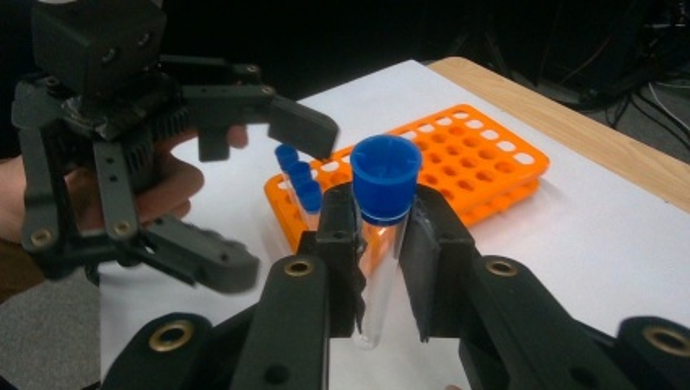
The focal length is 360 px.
Of pixel x=384, y=273 and pixel x=104, y=67, the one sitting further away is pixel x=104, y=67.
The straight-line distance between the capped tube at x=379, y=244 and pixel x=373, y=17 is 1.229 m.
Straight-line distance, pixel x=75, y=151 to pixel x=104, y=67: 0.043 m.
The estimated distance from pixel x=658, y=272 to pixel x=445, y=132 is 0.211 m.
